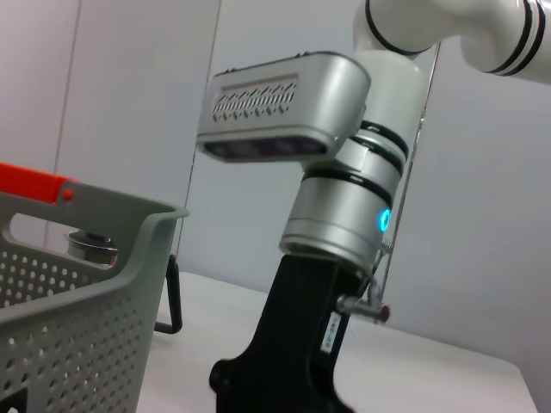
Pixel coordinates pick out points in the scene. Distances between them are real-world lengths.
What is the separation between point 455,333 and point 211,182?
0.483 metres

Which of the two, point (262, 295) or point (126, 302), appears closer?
point (126, 302)

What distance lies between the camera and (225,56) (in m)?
0.932

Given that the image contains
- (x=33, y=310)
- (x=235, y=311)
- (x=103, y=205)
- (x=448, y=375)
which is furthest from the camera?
(x=235, y=311)

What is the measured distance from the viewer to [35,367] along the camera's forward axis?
0.819 ft

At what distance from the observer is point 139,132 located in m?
0.940

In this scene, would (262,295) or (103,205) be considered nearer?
(103,205)

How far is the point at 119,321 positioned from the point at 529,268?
695 millimetres

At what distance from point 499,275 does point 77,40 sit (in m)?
0.783

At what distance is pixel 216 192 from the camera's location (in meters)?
0.944

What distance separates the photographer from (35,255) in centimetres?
43.6

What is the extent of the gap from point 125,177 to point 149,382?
518 millimetres

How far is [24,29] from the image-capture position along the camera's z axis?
30.73 inches

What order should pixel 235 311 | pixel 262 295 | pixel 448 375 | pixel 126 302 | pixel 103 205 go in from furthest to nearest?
pixel 262 295 → pixel 235 311 → pixel 448 375 → pixel 103 205 → pixel 126 302

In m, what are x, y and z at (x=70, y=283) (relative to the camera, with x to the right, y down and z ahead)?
(-0.160, 0.059, 0.425)

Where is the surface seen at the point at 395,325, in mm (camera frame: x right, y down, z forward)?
(206, 190, 865)

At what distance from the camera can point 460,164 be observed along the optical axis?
832 mm

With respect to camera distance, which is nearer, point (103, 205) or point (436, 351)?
point (103, 205)

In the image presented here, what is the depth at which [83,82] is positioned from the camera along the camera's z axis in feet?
2.879

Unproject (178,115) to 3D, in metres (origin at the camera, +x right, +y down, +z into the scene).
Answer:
(-0.163, -0.169, 0.937)

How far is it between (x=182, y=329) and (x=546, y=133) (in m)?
0.606

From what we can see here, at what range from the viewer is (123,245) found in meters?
0.403

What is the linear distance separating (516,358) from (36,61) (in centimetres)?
86.9
